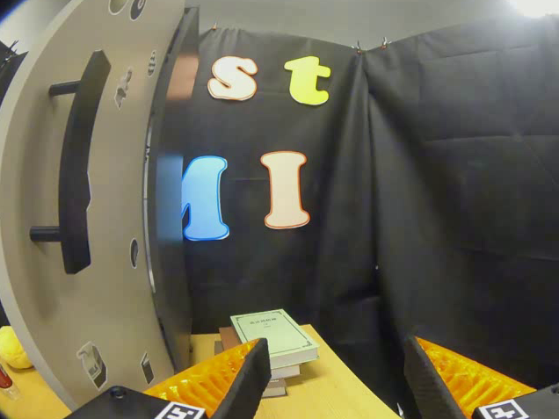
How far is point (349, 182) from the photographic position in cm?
99.0

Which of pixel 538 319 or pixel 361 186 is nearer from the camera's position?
pixel 538 319

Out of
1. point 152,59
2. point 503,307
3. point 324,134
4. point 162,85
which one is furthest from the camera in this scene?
point 324,134

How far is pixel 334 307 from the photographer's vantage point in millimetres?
977

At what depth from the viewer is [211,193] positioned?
873 millimetres

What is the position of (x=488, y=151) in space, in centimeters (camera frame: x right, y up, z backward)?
(58.5, 20.5, -62.9)

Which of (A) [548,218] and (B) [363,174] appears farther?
(B) [363,174]

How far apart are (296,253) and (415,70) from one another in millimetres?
898

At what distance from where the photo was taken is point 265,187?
3.105 feet

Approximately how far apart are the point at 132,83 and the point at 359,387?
795mm

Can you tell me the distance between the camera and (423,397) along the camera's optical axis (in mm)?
83

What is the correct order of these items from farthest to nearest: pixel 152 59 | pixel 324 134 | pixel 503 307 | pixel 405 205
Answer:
pixel 324 134
pixel 405 205
pixel 503 307
pixel 152 59

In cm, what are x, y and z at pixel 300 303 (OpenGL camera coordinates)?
(6.5, -38.2, -95.7)

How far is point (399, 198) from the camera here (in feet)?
2.820

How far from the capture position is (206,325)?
836mm

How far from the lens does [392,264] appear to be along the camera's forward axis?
84.4 cm

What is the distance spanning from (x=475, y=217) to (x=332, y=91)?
2.579 ft

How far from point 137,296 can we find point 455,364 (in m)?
0.371

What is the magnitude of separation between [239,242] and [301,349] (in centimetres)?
45.4

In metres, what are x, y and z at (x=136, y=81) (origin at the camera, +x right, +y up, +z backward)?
(-0.191, 0.183, -0.290)

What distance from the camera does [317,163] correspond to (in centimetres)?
101.2

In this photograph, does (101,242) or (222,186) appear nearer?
(101,242)

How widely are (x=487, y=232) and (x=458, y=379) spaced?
740 millimetres
